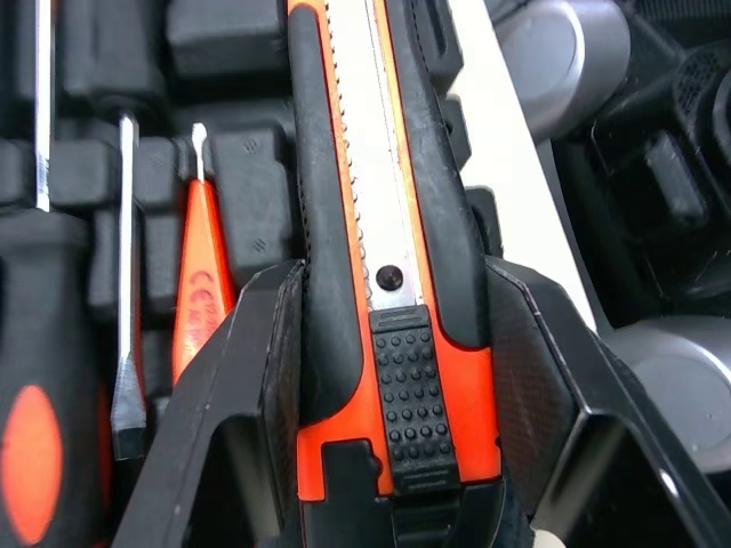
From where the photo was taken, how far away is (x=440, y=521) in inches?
3.25

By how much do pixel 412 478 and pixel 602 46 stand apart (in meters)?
0.285

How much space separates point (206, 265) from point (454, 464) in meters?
0.071

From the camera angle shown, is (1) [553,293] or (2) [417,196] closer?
(1) [553,293]

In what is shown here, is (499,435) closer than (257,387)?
No

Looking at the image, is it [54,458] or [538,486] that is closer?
[538,486]

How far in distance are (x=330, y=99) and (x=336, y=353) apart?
0.214 ft

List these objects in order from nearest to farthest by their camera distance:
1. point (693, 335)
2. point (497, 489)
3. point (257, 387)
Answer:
point (257, 387), point (497, 489), point (693, 335)

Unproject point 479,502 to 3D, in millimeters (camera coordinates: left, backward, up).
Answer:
(-21, -82, -43)

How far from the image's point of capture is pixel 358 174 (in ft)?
0.343

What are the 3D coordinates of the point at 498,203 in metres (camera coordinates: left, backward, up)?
(-0.038, -0.130, 0.020)

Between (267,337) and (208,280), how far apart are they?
0.155 ft

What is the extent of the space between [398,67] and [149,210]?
0.072 m

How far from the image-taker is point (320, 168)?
10.9cm

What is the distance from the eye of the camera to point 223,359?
0.212ft

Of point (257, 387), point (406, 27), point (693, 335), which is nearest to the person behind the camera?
point (257, 387)

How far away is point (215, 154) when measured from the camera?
110mm

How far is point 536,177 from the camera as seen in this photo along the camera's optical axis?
134 mm

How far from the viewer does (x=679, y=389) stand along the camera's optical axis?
26.0cm

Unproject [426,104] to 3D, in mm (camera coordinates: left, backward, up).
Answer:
(-15, -109, 41)

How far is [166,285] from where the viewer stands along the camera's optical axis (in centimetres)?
10.7

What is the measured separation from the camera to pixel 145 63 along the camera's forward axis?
118 mm
